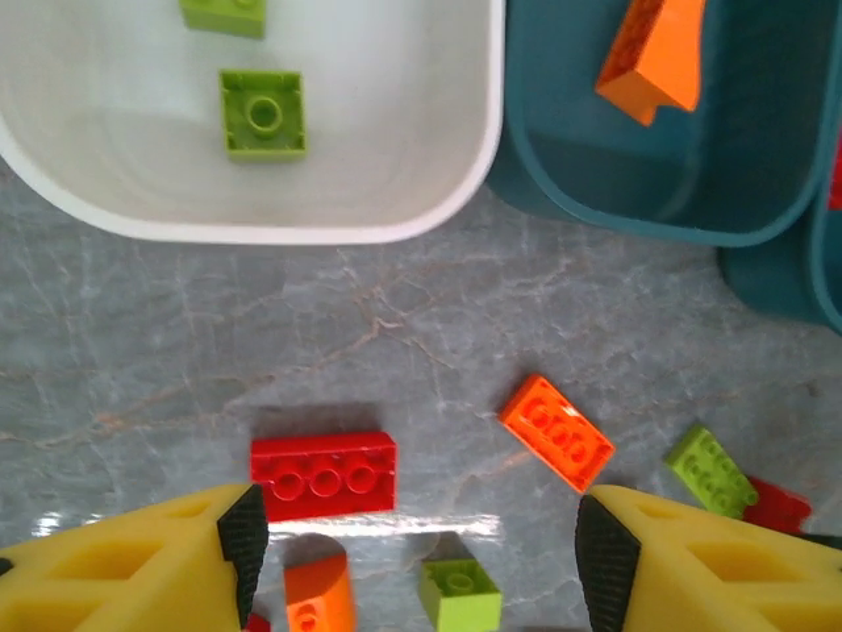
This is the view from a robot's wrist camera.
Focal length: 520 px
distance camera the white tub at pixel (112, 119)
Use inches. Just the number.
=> 8.1
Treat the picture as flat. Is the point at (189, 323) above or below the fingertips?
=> above
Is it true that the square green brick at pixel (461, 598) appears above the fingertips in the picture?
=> no
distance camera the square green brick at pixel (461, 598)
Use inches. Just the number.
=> 9.5
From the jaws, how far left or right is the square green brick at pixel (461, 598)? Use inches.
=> right by 0.8
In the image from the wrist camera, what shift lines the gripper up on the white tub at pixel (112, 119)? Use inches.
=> left by 4.9 and up by 2.1
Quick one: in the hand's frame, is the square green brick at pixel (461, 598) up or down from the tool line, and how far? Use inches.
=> down by 6.0
